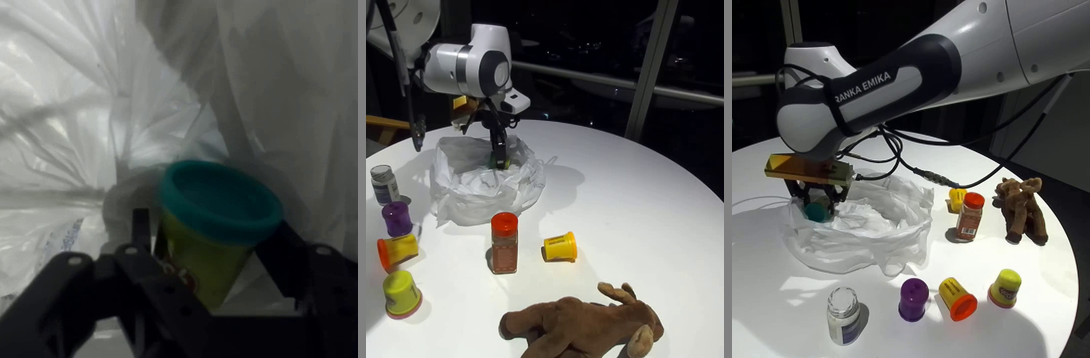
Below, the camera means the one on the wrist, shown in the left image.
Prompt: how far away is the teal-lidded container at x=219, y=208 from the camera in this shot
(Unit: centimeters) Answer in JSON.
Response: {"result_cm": 15.0}

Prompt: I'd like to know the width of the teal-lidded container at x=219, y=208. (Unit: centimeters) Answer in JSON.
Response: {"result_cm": 4.3}

